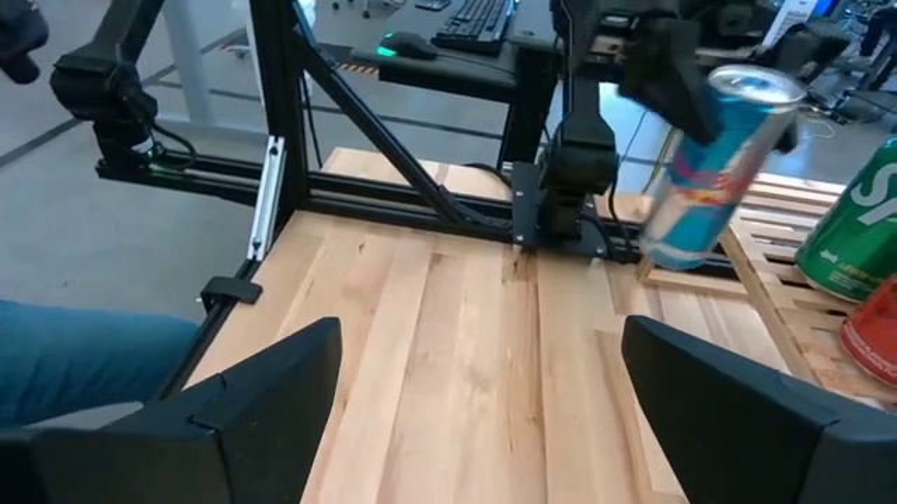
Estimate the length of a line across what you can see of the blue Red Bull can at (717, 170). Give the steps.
True span ~ 14.7 cm
Edges: (673, 268), (764, 68)
Span in the image = sqrt((764 - 673)**2 + (268 - 68)**2) = 220 px
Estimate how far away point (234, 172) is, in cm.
64.5
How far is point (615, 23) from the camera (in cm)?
30.2
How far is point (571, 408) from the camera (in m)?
0.438
